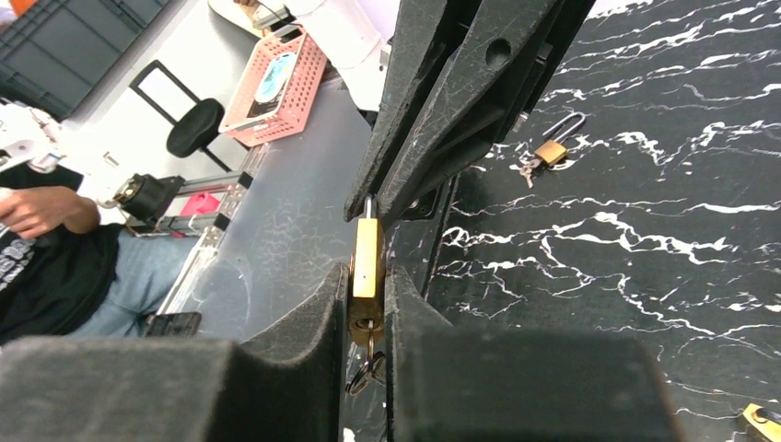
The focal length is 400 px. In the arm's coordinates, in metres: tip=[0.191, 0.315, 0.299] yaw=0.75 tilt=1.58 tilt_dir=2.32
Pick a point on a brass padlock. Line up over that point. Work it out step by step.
Brass padlock: at (367, 262)
Where the gripper would land: (545, 430)
Gap right in the picture ≈ 0.010 m, ignoring height (the point only appears left of the landing spot because of the viewpoint)
Gap up in the picture ≈ -0.011 m, ignoring height (the point only appears above the landing spot because of the viewpoint)
Picture right, in the arm's axes = (cos(yaw), sin(yaw)) = (cos(0.75), sin(0.75)) = (0.732, 0.682)
Picture up, in the arm's axes = (-sin(yaw), cos(yaw)) = (-0.682, 0.732)
Move = gap right × picture right + gap up × picture up = 0.010 × (0.732, 0.682) + (-0.011) × (-0.682, 0.732) = (0.015, -0.001) m
New position = tip + move = (0.191, 0.315) + (0.015, -0.001) = (0.206, 0.314) m
Length of the move = √(0.015² + (-0.001)²) = 0.015 m
Lined up to begin with (within 0.02 m)? 0.015 < 0.02, so yes
